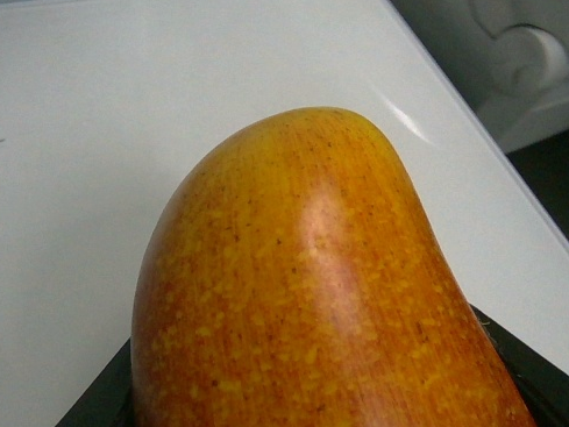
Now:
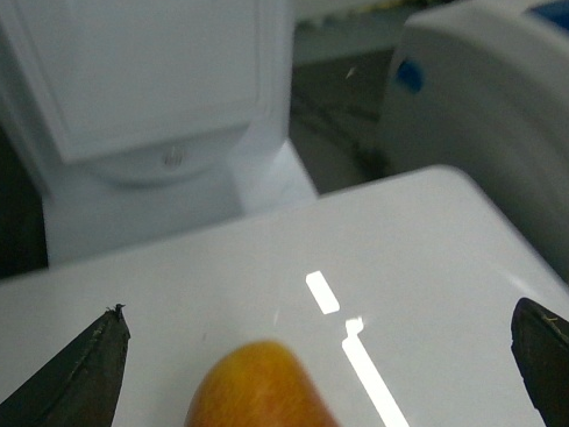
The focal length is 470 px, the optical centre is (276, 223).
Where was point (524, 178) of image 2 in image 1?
out of view
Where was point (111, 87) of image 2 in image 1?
out of view
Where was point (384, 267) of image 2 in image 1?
[269, 76]
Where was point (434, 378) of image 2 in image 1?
hidden
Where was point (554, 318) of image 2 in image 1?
on the gripper
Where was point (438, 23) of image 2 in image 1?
out of view
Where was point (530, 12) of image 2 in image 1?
out of view
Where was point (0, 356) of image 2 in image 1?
out of view
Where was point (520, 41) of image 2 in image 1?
out of view
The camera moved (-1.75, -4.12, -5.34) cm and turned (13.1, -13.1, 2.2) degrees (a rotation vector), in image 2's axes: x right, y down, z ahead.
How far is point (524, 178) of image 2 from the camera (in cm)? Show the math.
Same point in image 1: out of view, so can't triangulate
Depth ≈ 26.8 cm
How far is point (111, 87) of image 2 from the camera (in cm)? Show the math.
Same point in image 1: out of view, so can't triangulate
Depth ≈ 25.0 cm
